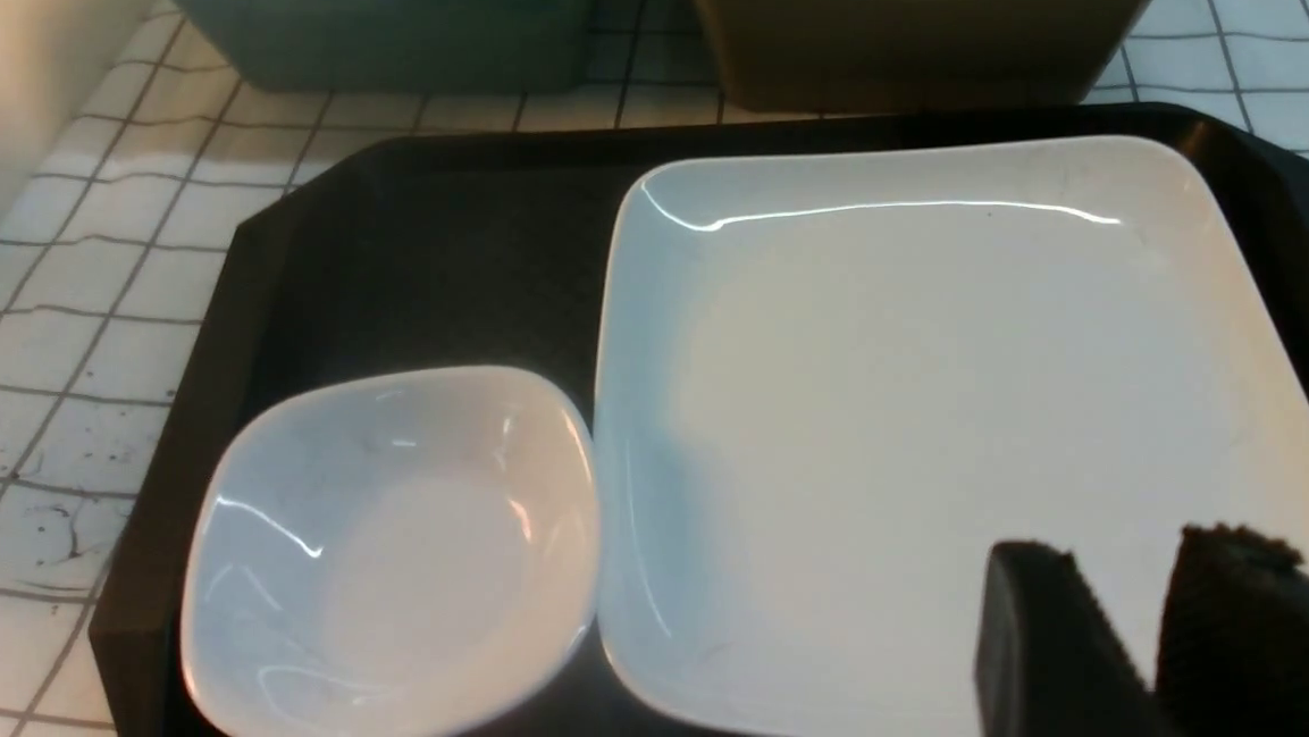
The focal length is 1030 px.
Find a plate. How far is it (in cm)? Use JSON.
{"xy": [959, 398], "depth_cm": 38.9}
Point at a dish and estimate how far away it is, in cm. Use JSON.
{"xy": [391, 545], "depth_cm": 35.4}
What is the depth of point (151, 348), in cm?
41.7
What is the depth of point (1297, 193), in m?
0.412
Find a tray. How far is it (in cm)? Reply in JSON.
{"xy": [447, 261], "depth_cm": 44.0}
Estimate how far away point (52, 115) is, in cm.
48.8
